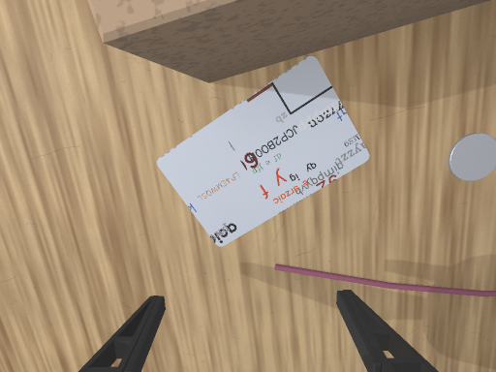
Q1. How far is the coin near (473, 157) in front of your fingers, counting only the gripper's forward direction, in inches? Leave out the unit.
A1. 1.3

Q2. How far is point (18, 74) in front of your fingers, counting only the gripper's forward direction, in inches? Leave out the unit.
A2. 1.6

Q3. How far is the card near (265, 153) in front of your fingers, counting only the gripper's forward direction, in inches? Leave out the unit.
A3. 1.5

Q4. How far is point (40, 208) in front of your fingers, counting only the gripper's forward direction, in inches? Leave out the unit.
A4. 1.7

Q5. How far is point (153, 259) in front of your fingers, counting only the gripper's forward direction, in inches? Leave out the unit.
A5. 1.6

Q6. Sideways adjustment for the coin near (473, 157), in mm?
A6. right by 102

